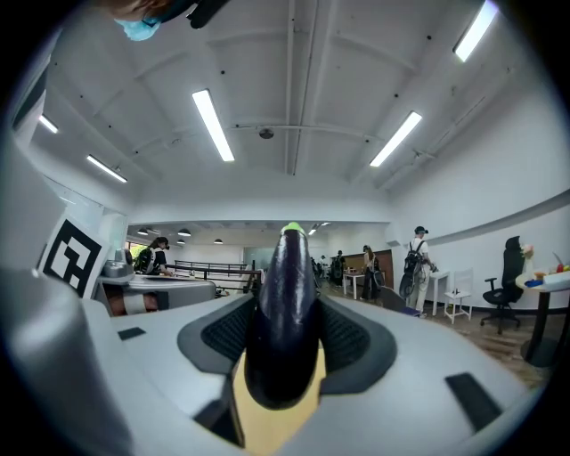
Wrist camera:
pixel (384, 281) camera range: 3.60 m
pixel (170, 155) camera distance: 2.71 m
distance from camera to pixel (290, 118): 2.08 m
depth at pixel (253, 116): 2.07 m
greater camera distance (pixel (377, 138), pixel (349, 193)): Pixel (349, 193)
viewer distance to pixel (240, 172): 3.50 m
